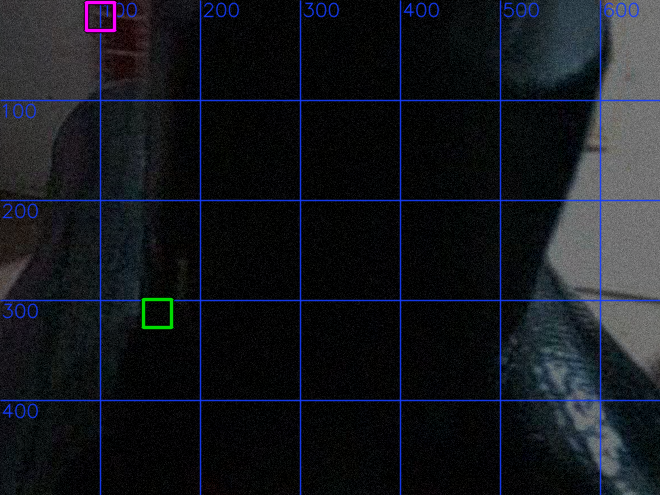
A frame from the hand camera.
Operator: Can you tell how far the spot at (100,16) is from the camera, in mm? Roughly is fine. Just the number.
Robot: 933
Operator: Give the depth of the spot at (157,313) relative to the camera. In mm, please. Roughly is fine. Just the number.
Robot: 62
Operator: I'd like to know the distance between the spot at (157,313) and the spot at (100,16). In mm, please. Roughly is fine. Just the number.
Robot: 933
